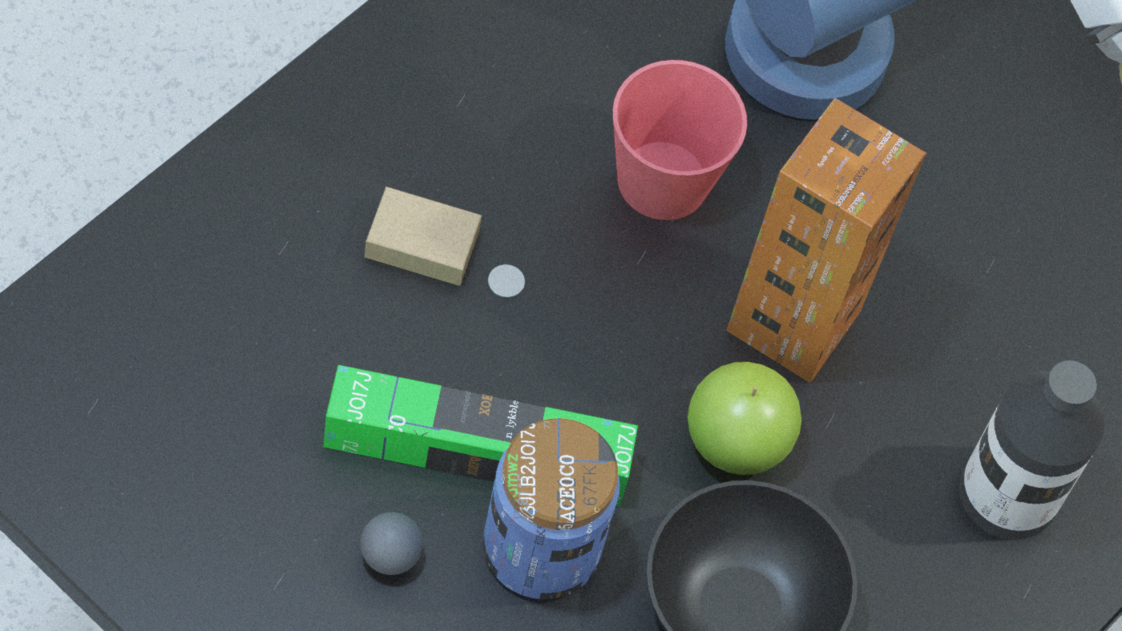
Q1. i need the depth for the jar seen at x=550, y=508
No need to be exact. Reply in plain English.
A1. Judging by eye, the jar seen at x=550, y=508 is 180 cm from the camera.

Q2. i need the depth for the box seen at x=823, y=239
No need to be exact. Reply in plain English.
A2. Judging by eye, the box seen at x=823, y=239 is 186 cm from the camera.

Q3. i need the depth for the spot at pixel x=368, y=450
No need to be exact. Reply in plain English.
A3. Judging by eye, the spot at pixel x=368, y=450 is 193 cm from the camera.

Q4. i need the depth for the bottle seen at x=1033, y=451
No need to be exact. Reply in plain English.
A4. Judging by eye, the bottle seen at x=1033, y=451 is 186 cm from the camera.

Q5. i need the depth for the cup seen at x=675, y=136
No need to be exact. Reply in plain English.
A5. Judging by eye, the cup seen at x=675, y=136 is 207 cm from the camera.

